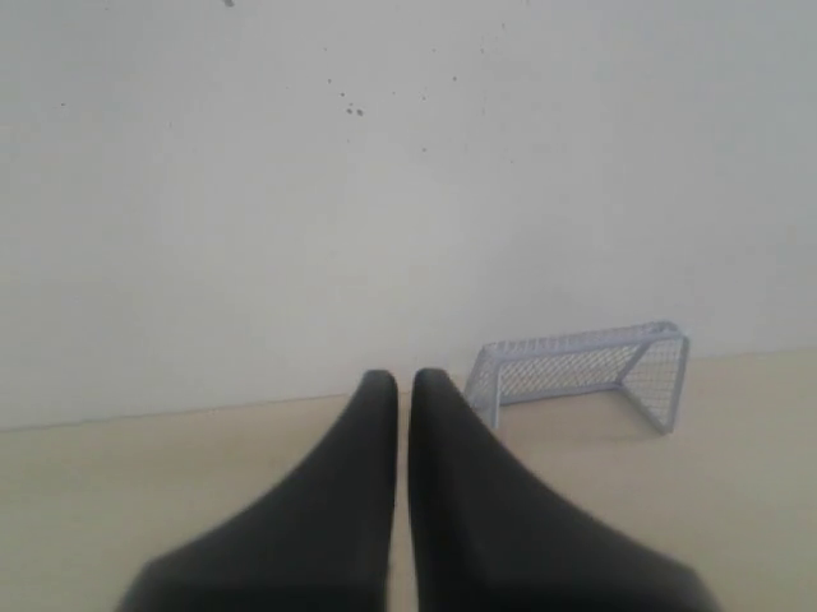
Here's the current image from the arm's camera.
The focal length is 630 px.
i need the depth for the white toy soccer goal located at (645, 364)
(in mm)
709 millimetres
